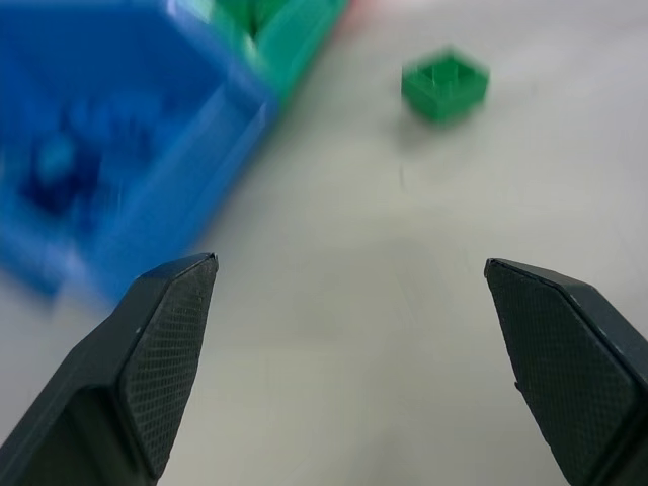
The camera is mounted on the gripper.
If I'm looking through this camera, how far away is the spot at pixel (160, 280)? Round it.
7 centimetres
Tell me which of the spot at pixel (623, 329) and the spot at pixel (148, 211) sits nearer to the lens.
the spot at pixel (623, 329)
Range to the spot at pixel (128, 168)? Round it.
20 centimetres
what is distance of the spot at pixel (236, 87) to the camera
Round it.
17 centimetres
Next, the distance between the spot at pixel (148, 211) and the spot at pixel (160, 280). Round it.
7 centimetres
how far away is the spot at pixel (486, 137) from the camera in this shot
Round it.
19 centimetres
Checking: how far is the spot at pixel (116, 172) from my camera right now? Round it.
20 centimetres
